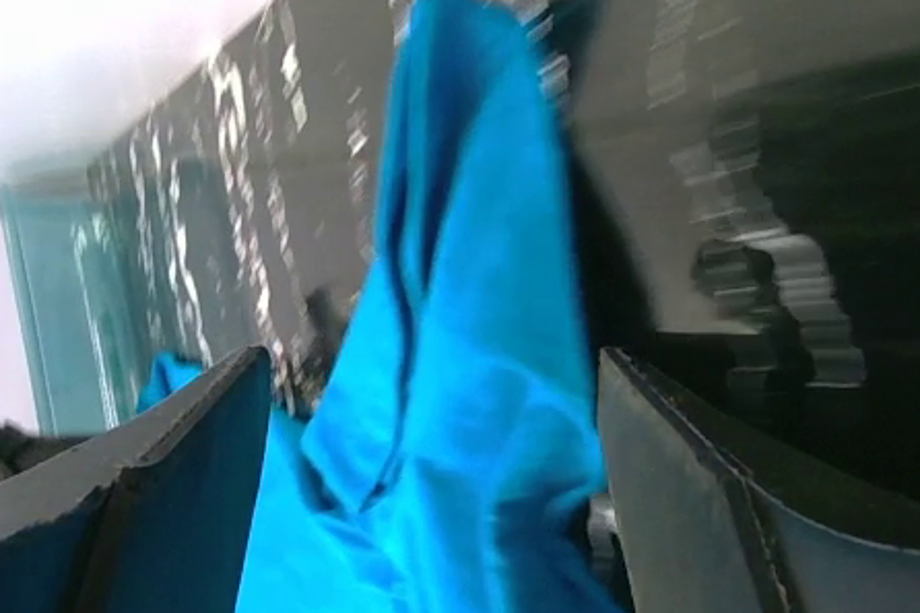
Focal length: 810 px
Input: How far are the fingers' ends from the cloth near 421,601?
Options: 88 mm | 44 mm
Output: 88 mm
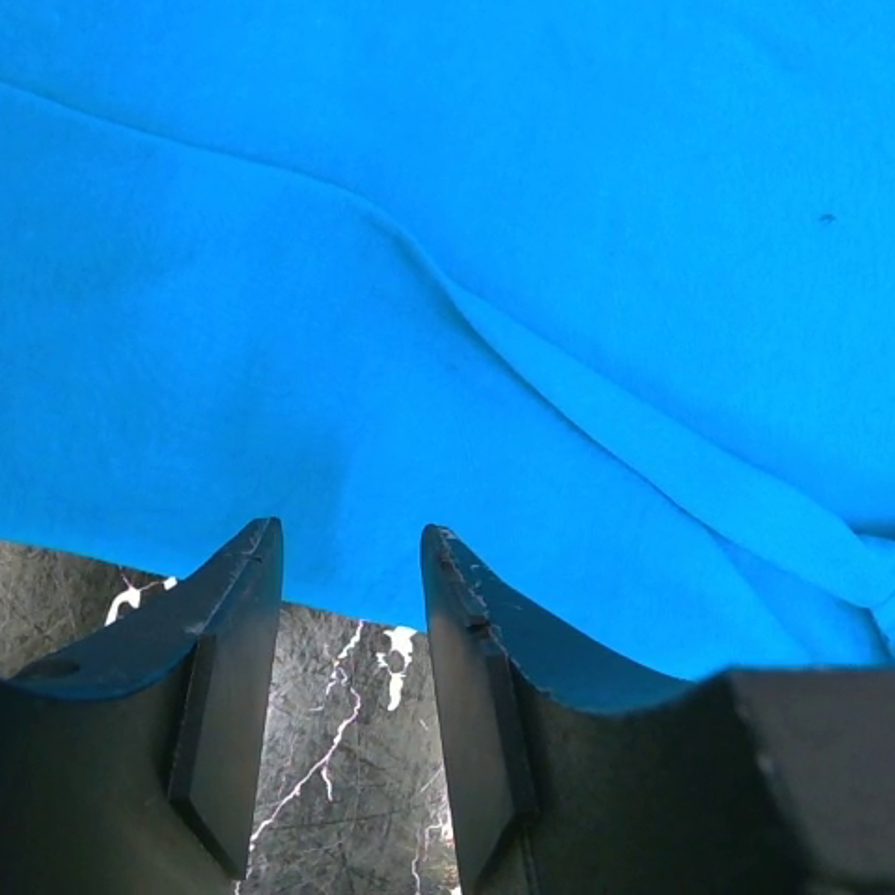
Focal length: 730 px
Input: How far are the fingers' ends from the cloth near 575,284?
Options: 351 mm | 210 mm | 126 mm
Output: 126 mm
